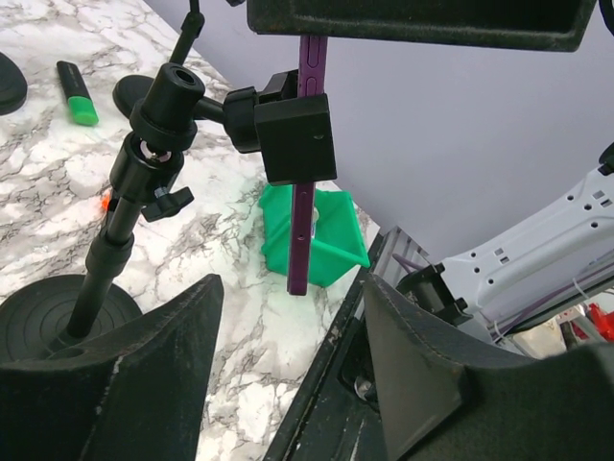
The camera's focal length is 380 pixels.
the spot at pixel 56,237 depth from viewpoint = 34.6cm
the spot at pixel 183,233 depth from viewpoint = 44.1cm
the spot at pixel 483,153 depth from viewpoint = 65.2cm
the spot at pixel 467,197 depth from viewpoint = 69.7cm
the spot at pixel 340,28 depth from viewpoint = 9.7cm
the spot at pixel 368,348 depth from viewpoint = 50.7cm
